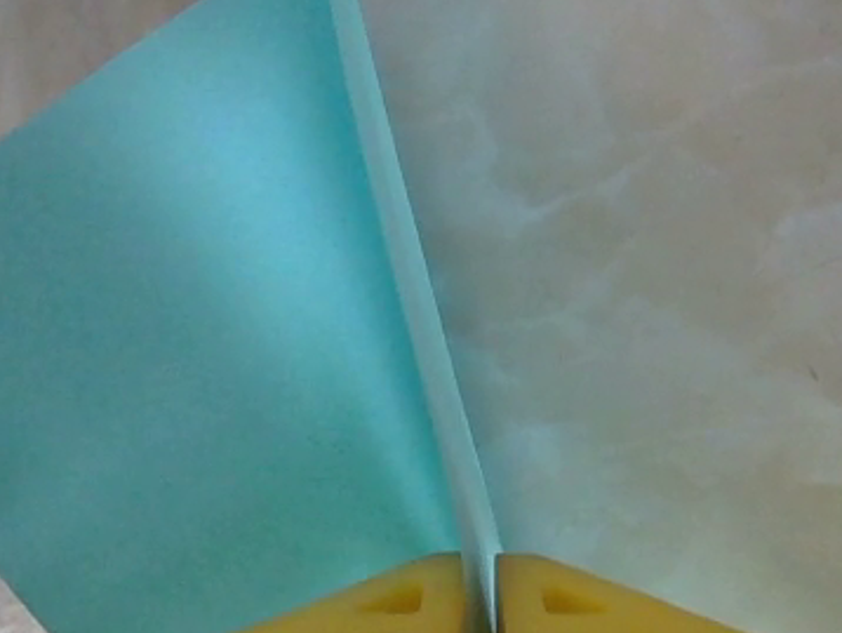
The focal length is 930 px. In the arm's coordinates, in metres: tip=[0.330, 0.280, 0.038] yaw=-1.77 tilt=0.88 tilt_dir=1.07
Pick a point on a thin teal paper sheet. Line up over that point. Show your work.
Thin teal paper sheet: pixel (128, 340)
Where the gripper would land: (657, 511)
Error right in the image ≈ -0.068 m
Error up in the image ≈ 0.014 m
Image right, in the arm's axes = (cos(yaw), sin(yaw)) = (cos(-1.77), sin(-1.77)) = (-0.198, -0.980)
Image up, in the arm's axes = (-sin(yaw), cos(yaw)) = (0.980, -0.198)
Move = error right * image right + error up * image up = -0.068 * (-0.198, -0.980) + 0.014 * (0.980, -0.198) = (0.027, 0.064) m
Goal = tip + move = (0.330, 0.280) + (0.027, 0.064) = (0.357, 0.344) m
Distance to move = sqrt(0.027^2 + 0.064^2) = 0.069 m
Lined up before moving (within 0.02 m)? 0.069 >= 0.02, so no
